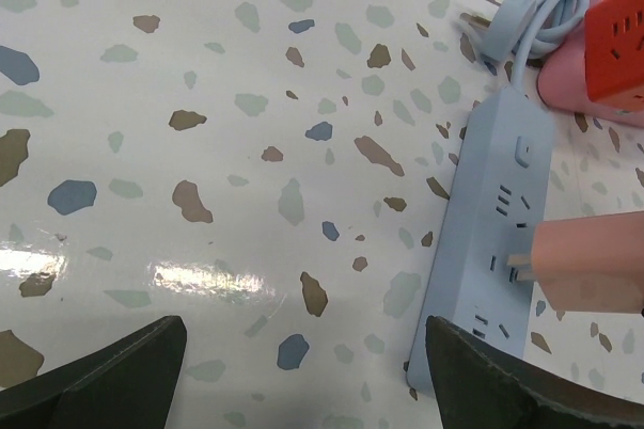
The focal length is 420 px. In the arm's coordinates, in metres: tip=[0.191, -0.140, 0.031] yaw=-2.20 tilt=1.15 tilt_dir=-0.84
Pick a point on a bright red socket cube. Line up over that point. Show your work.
Bright red socket cube: pixel (624, 43)
Where the gripper would land: (280, 333)
Offset right in the picture ≈ 0.180 m
Offset up in the picture ≈ 0.163 m
Picture right, in the arm's axes = (cos(yaw), sin(yaw)) = (cos(-2.20), sin(-2.20)) = (-0.589, -0.808)
Picture up, in the arm's axes = (-sin(yaw), cos(yaw)) = (0.808, -0.589)
Move = offset right · picture right + offset up · picture up = 0.180 · (-0.589, -0.808) + 0.163 · (0.808, -0.589) = (0.026, -0.241) m
Target = tip + move = (0.191, -0.140) + (0.026, -0.241) = (0.217, -0.381) m
Distance to move = √(0.026² + (-0.241)²) = 0.242 m
Lined up before moving (within 0.02 m)? 0.242 ≥ 0.02, so no
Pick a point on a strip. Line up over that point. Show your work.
Strip: pixel (501, 235)
Where the gripper would land: (280, 333)
Offset right in the picture ≈ 0.100 m
Offset up in the picture ≈ 0.047 m
Picture right, in the arm's axes = (cos(yaw), sin(yaw)) = (cos(-2.20), sin(-2.20)) = (-0.589, -0.808)
Picture up, in the arm's axes = (-sin(yaw), cos(yaw)) = (0.808, -0.589)
Move = offset right · picture right + offset up · picture up = 0.100 · (-0.589, -0.808) + 0.047 · (0.808, -0.589) = (-0.021, -0.108) m
Target = tip + move = (0.191, -0.140) + (-0.021, -0.108) = (0.170, -0.248) m
Distance to move = √((-0.021)² + (-0.108)²) = 0.110 m
Lined up before moving (within 0.02 m)? 0.110 ≥ 0.02, so no
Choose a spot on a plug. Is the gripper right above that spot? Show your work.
Plug: pixel (597, 261)
Where the gripper would land: (280, 333)
Offset right in the picture ≈ 0.098 m
Offset up in the picture ≈ 0.023 m
Picture right, in the arm's axes = (cos(yaw), sin(yaw)) = (cos(-2.20), sin(-2.20)) = (-0.589, -0.808)
Picture up, in the arm's axes = (-sin(yaw), cos(yaw)) = (0.808, -0.589)
Move = offset right · picture right + offset up · picture up = 0.098 · (-0.589, -0.808) + 0.023 · (0.808, -0.589) = (-0.039, -0.093) m
Target = tip + move = (0.191, -0.140) + (-0.039, -0.093) = (0.152, -0.233) m
Distance to move = √((-0.039)² + (-0.093)²) = 0.101 m
Lined up (within 0.02 m)? 0.101 ≥ 0.02, so no
